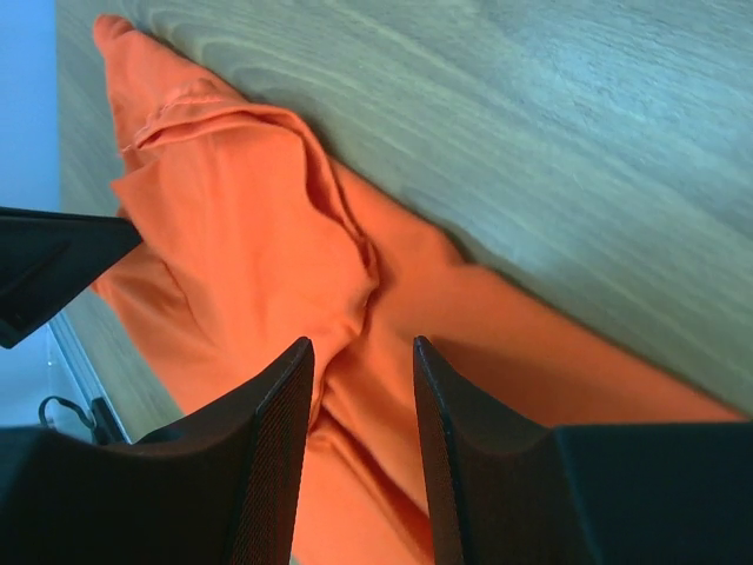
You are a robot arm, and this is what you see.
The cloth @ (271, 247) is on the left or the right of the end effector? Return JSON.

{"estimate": "left"}

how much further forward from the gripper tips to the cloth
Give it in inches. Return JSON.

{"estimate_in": 2.6}

